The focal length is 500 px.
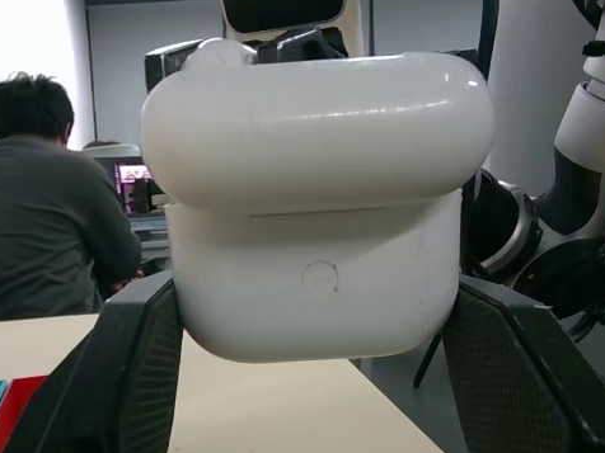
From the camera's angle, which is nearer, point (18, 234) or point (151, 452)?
point (151, 452)

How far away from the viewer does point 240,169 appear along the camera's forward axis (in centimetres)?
7.1

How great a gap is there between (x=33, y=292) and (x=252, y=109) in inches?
43.25

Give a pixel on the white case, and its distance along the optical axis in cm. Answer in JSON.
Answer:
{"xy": [317, 267], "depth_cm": 8.5}

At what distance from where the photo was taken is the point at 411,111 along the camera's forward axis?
7.1 centimetres

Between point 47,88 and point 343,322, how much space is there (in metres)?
1.204

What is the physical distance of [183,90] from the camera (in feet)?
0.242

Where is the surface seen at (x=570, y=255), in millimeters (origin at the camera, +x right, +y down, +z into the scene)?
(166, 18, 316)

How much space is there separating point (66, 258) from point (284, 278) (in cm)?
109.6

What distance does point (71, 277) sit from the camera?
1055 mm

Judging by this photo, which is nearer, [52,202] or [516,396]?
[516,396]

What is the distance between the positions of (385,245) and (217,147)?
33 mm

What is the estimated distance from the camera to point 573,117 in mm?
313

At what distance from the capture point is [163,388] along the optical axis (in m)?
0.079

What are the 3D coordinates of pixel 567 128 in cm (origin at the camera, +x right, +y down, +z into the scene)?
(16.2, -6.0, 31.7)

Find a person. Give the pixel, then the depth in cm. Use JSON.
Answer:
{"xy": [36, 227], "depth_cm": 101.8}

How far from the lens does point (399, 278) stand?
0.084 m

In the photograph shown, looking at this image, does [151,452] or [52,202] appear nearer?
[151,452]

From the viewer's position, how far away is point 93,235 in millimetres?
1095
